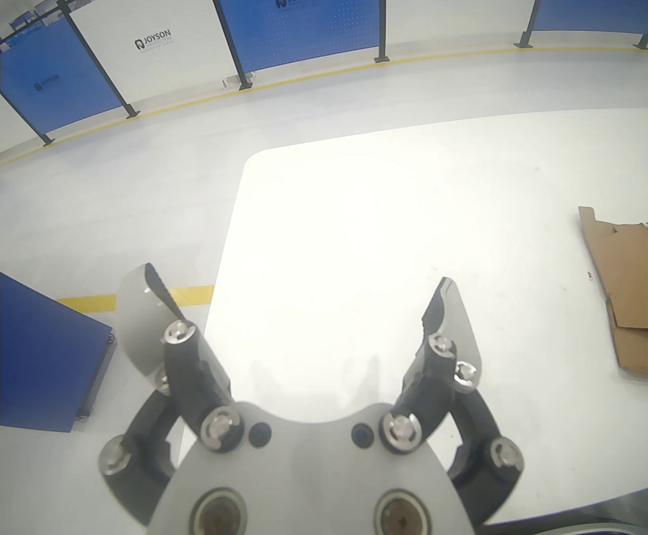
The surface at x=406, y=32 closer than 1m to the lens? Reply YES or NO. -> NO.
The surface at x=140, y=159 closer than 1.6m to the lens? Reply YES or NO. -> NO.
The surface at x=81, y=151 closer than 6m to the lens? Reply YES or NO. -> YES.
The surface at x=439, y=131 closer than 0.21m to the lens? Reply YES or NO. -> NO.
